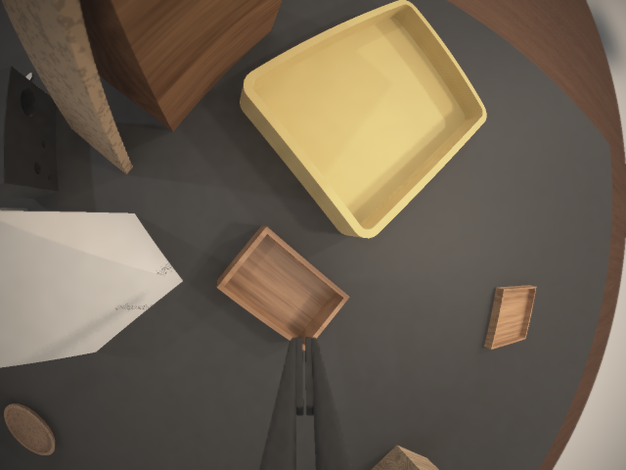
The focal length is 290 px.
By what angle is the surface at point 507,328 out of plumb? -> About 90 degrees
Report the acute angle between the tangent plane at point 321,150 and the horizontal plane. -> About 0 degrees
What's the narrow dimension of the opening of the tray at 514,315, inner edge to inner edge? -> About 5.8 cm
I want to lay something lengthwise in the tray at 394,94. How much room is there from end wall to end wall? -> About 14.9 cm
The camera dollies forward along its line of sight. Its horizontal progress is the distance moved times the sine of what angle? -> About 18 degrees
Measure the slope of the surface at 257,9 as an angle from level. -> About 90 degrees
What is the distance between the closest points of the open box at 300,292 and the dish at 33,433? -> About 19.1 cm
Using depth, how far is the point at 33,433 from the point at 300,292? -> About 26.0 cm
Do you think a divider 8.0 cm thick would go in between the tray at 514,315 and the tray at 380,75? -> Yes
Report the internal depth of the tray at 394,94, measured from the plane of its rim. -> About 2.1 cm
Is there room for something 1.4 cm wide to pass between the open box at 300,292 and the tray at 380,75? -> Yes
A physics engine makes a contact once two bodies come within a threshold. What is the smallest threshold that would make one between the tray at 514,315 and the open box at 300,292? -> About 17.2 cm
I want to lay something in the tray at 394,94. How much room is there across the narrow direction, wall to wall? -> About 10.8 cm
